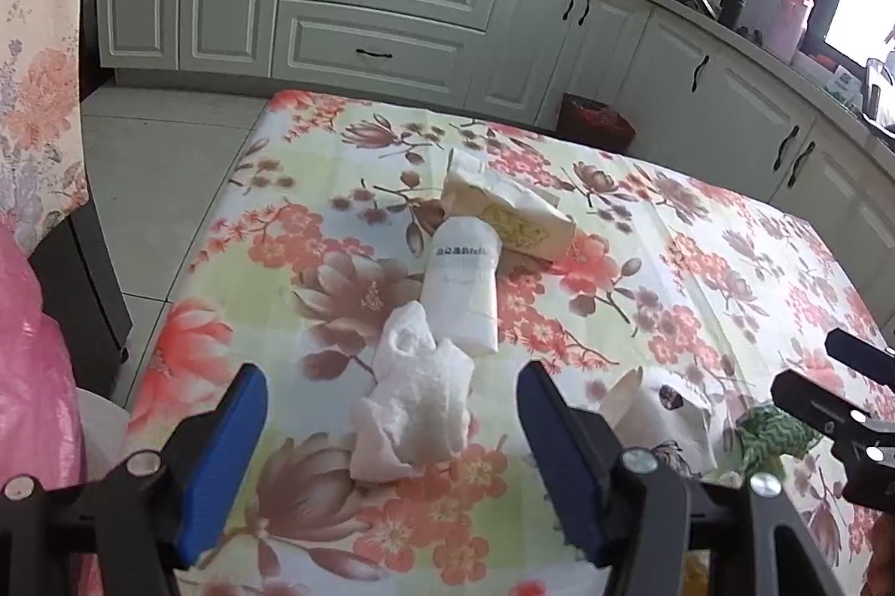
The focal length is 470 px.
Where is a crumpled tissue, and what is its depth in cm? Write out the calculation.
Position in the image: (417, 400)
Opposite edges: (370, 390), (467, 399)
Size in pixels = sqrt((467 - 370)**2 + (399 - 390)**2) = 97 px
True size ~ 3.8 cm
Depth = focal length * true size / size in pixels = 470 * 3.8 / 97 = 18.4 cm
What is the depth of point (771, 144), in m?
0.84
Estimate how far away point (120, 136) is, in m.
1.38
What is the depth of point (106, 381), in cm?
73.3
